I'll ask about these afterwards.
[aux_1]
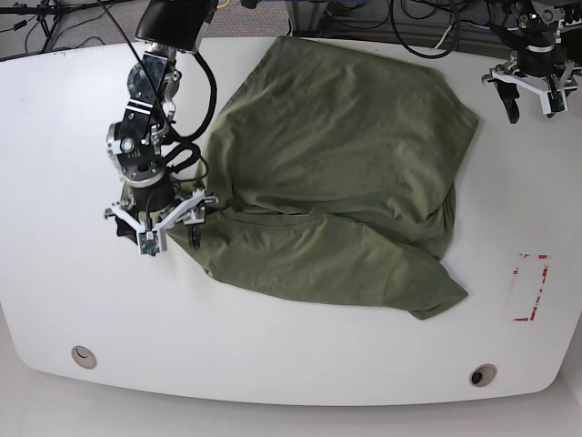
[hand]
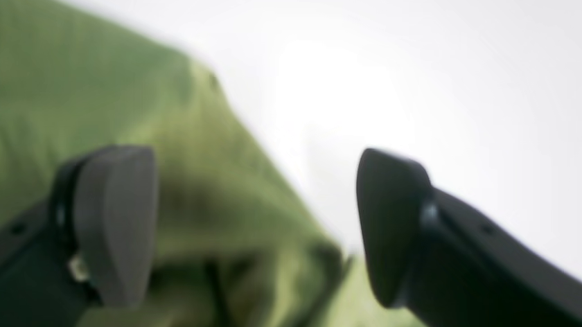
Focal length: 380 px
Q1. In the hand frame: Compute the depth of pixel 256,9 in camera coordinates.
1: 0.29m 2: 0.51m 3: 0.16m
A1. 1: 0.29m

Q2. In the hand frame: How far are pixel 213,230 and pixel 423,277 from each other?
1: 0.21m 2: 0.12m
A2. 2: 0.12m

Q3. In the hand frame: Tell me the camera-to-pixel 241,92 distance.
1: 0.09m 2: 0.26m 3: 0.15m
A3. 2: 0.26m

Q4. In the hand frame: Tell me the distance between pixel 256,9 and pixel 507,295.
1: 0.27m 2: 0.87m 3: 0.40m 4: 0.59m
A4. 1: 0.27m

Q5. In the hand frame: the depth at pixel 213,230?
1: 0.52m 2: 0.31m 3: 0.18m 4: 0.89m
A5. 3: 0.18m

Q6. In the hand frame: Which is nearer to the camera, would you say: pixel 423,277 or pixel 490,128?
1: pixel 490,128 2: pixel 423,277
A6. 2: pixel 423,277

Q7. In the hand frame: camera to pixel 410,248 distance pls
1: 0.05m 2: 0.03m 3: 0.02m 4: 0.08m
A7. 4: 0.08m

